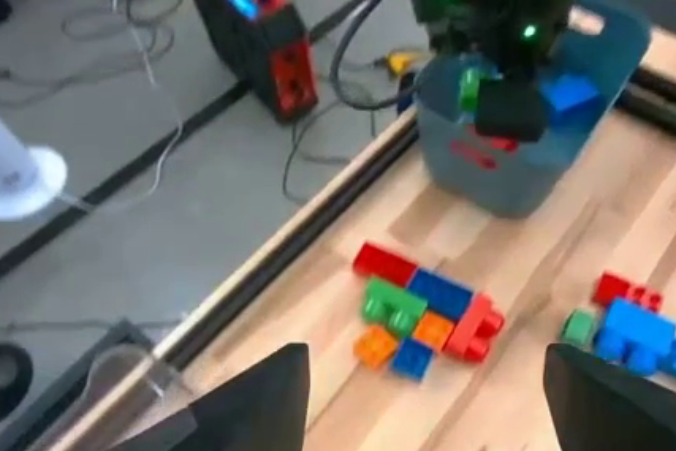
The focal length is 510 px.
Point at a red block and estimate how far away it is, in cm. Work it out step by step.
Pixel: (375, 261)
Edges: (357, 255), (409, 278)
Apparent size = √((409 - 357)² + (278 - 255)²) = 57 px
Physical size ≈ 6.1 cm
Depth = focal length · physical size / apparent size = 510 · 6.1 / 57 = 54.6 cm
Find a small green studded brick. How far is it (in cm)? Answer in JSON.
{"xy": [577, 331], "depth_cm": 49.6}
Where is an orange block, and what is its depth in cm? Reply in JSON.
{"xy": [375, 345], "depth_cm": 50.2}
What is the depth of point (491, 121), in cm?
43.6
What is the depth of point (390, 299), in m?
0.513
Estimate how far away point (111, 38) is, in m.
2.054
